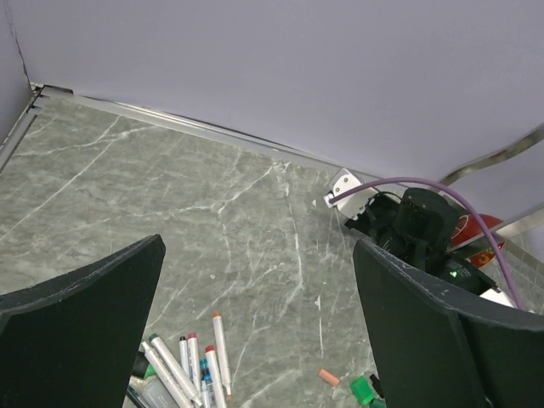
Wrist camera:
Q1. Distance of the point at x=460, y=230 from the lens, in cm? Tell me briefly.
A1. About 63.5 centimeters from the camera.

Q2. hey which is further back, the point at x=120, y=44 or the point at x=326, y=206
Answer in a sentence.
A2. The point at x=326, y=206, it's more distant.

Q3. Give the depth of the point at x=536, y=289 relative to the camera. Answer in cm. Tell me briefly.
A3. Around 74.6 centimeters.

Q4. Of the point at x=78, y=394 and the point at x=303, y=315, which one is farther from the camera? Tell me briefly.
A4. Looks like the point at x=303, y=315.

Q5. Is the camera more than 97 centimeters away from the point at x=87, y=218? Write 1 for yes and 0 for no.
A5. 0

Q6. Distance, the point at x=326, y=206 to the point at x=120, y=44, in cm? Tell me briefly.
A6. 45.4 centimeters or so.

